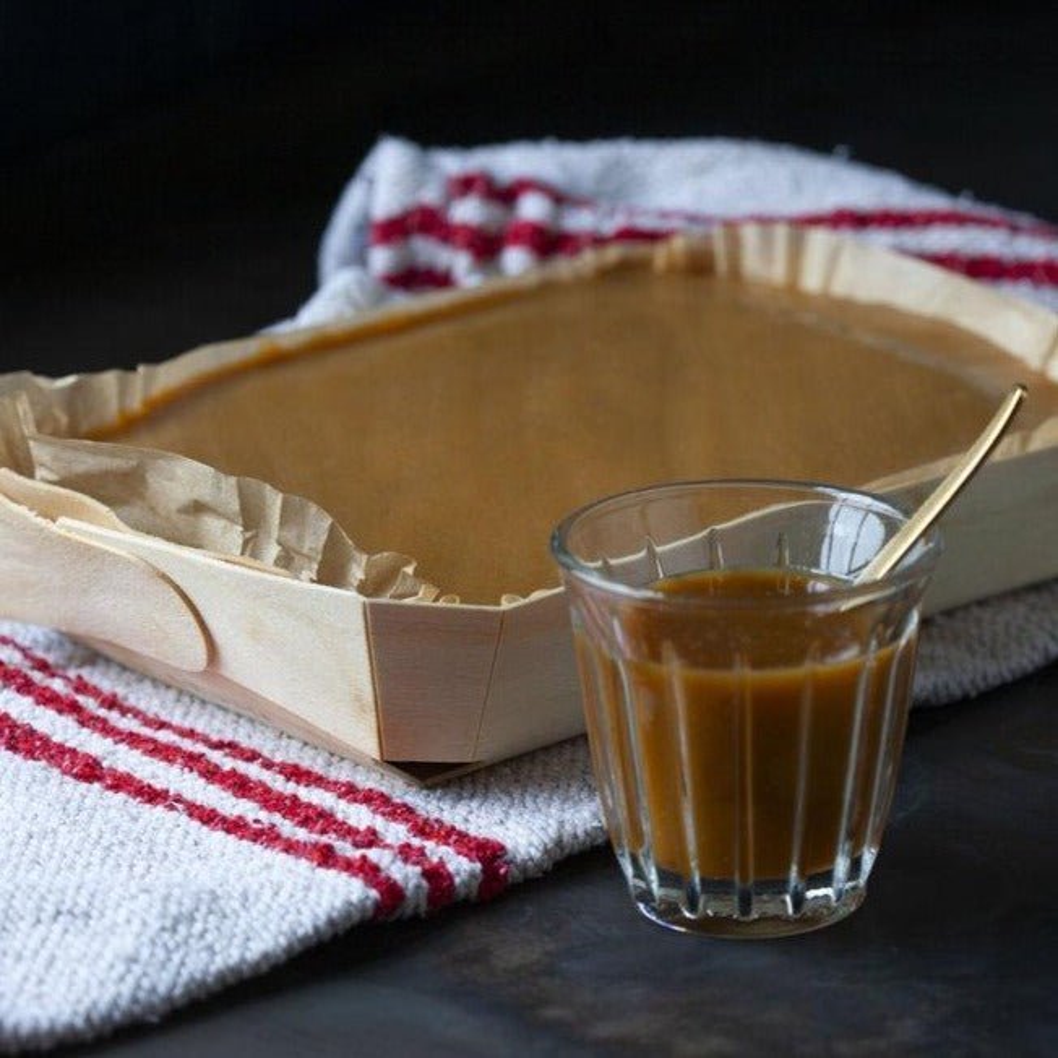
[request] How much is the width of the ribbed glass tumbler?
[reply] 0.066 meters
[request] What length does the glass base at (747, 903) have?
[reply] 0.046 meters
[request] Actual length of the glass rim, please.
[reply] 0.077 meters
